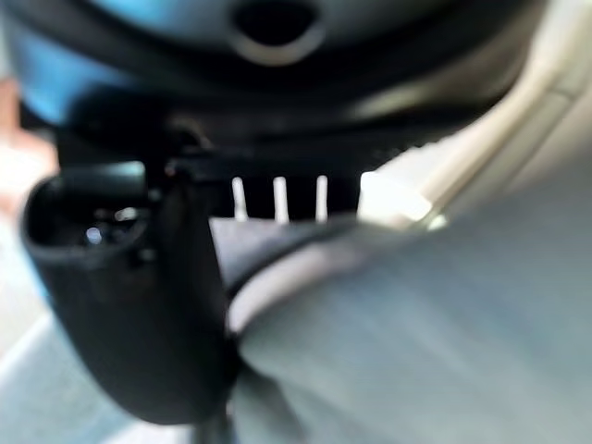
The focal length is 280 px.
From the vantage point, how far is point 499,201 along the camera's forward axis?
0.096 m

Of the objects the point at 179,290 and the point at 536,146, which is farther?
the point at 536,146

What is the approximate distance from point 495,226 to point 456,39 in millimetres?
67

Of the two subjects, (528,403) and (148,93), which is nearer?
(148,93)

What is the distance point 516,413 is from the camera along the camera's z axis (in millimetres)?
73

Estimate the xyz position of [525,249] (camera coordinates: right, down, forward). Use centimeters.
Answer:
(7.0, 0.6, 8.5)

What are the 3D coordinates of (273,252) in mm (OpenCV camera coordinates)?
(-8, 7, 97)

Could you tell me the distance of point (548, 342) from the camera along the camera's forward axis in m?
0.075

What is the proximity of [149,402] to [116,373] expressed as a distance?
16 millimetres

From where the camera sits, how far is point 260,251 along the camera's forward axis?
98mm

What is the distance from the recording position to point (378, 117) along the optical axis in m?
0.054

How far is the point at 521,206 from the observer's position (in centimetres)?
9.2

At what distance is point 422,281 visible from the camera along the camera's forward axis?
8.6cm

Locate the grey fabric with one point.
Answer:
(416, 343)

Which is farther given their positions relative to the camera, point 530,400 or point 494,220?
point 494,220

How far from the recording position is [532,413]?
0.072 metres

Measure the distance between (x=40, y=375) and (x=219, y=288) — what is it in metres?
0.074

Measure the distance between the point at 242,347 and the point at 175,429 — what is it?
0.039 meters
